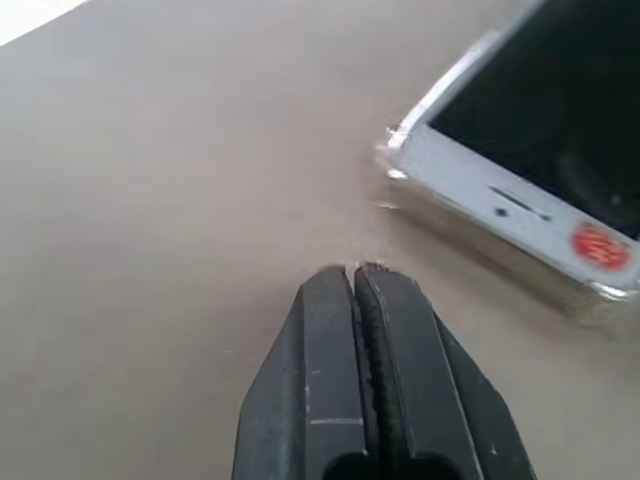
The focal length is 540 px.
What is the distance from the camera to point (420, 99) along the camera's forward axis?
0.143 m

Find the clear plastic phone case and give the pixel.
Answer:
(613, 295)

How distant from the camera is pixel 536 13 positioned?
6.04 inches

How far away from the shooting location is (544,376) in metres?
0.106

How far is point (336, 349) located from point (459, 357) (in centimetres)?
1.6

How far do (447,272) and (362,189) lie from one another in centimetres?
2.7

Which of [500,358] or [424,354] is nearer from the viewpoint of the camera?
[424,354]

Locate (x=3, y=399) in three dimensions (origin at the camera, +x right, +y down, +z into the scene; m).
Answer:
(-0.053, 0.027, 0.087)

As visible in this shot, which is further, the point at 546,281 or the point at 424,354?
the point at 546,281

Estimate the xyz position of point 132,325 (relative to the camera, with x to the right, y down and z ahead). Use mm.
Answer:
(-34, 16, 97)

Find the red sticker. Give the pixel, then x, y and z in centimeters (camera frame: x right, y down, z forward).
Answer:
(599,247), at (5.7, 0.2, 11.1)

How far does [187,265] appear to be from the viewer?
107mm

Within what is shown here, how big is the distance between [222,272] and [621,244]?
0.267ft

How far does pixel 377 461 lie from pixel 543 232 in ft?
0.234

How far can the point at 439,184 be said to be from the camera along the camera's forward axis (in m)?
0.116

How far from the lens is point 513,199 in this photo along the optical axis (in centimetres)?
11.6

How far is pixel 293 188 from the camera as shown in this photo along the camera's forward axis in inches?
4.84

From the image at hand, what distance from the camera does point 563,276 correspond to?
0.109 meters
